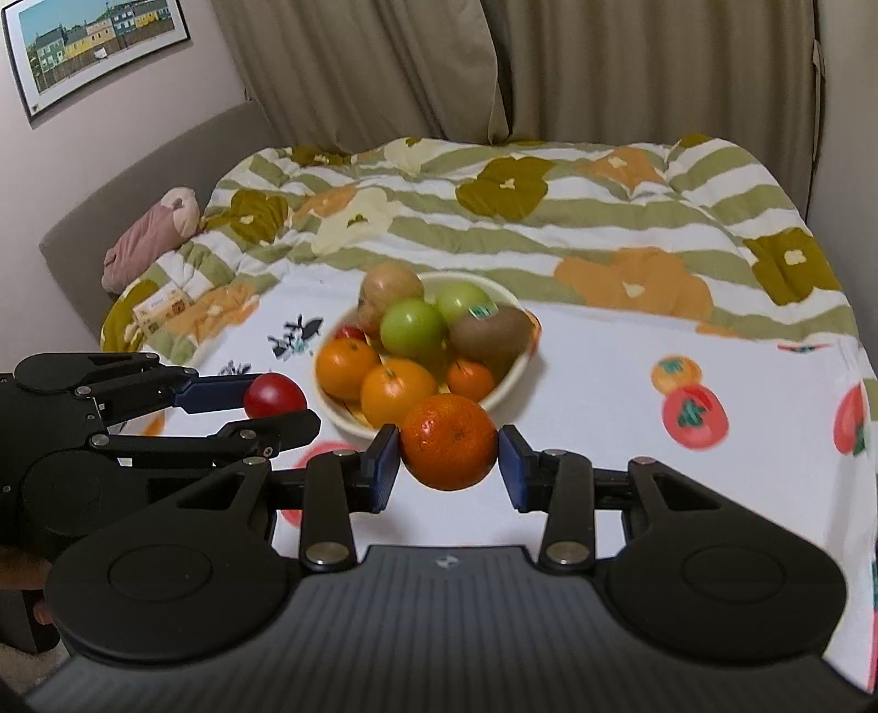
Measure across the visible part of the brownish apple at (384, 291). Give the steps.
Physical span ~ 6.7 cm
Opposite edges: (356, 314), (412, 270)
Span in the image = sqrt((412 - 356)**2 + (314 - 270)**2) = 71 px
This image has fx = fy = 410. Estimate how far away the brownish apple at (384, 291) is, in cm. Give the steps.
Distance = focal length * physical span / span in the image = 410 * 6.7 / 71 = 38.7 cm
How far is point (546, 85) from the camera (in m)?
1.104
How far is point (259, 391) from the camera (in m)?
0.190
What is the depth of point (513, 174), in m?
0.981
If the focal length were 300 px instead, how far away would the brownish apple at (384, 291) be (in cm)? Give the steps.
Distance = focal length * physical span / span in the image = 300 * 6.7 / 71 = 28.3 cm
